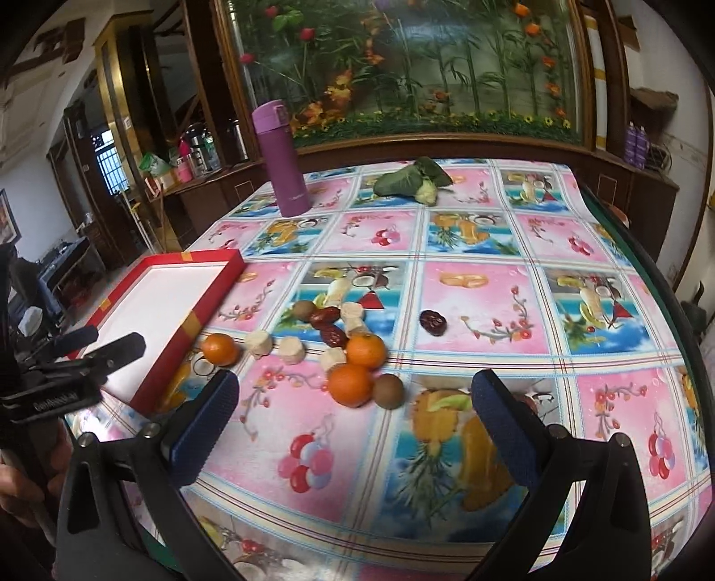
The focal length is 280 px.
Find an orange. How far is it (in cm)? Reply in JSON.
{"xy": [348, 382], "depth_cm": 17.9}
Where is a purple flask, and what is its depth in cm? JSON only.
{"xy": [271, 115], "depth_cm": 36.6}
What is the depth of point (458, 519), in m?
0.112
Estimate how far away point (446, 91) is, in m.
0.953
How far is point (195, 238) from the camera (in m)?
2.000
